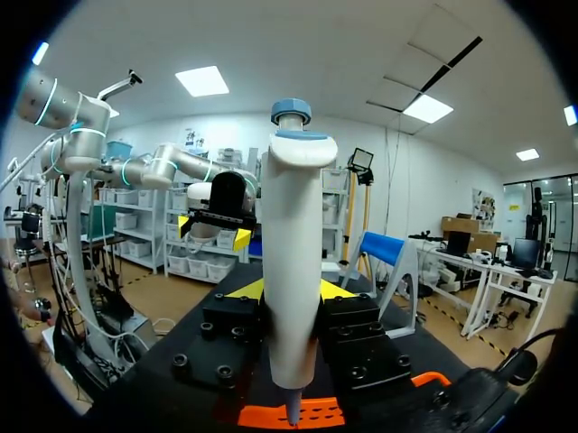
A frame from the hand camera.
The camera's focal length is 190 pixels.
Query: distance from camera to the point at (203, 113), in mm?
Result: 2705 millimeters
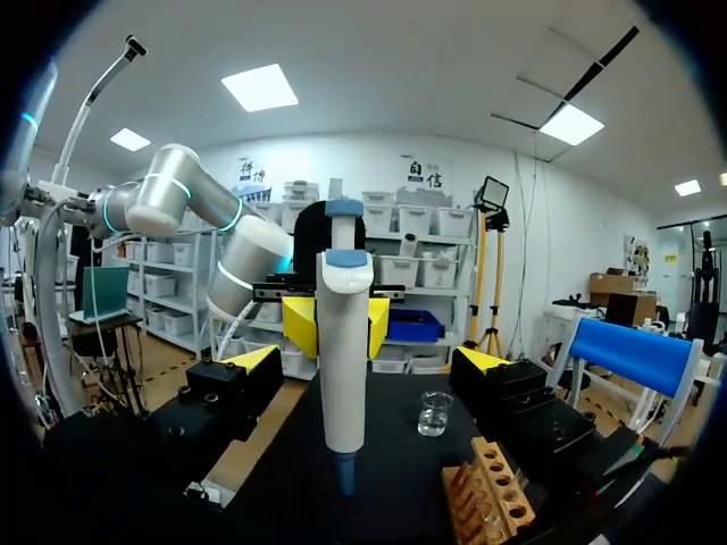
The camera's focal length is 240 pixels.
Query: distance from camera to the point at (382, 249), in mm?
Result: 2264 millimeters
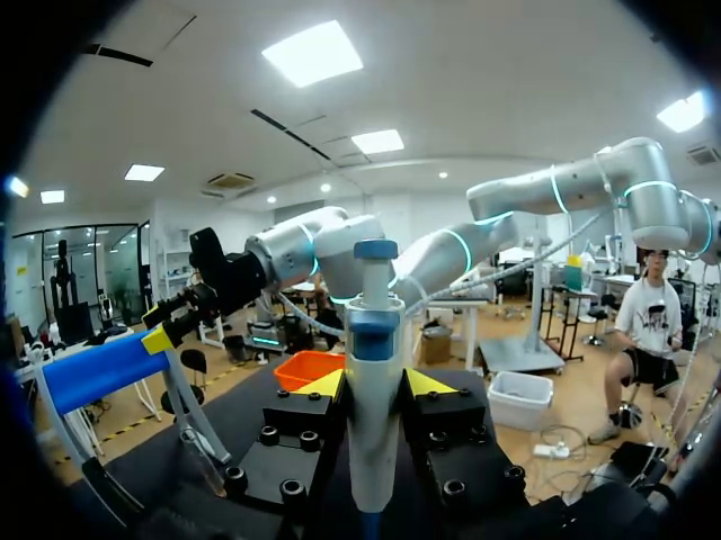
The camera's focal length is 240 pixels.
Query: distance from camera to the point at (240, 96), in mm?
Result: 1383 millimeters
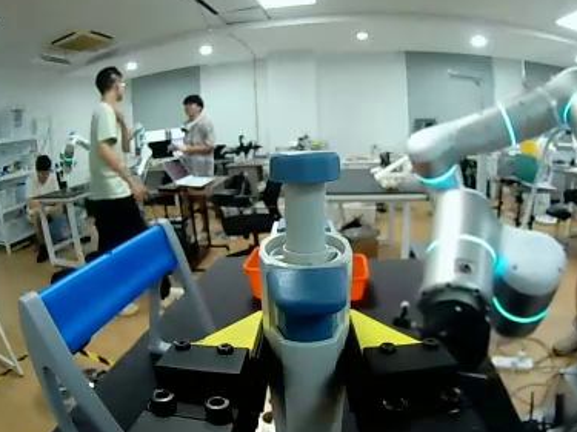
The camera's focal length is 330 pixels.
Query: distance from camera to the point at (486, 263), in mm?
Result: 336 millimeters
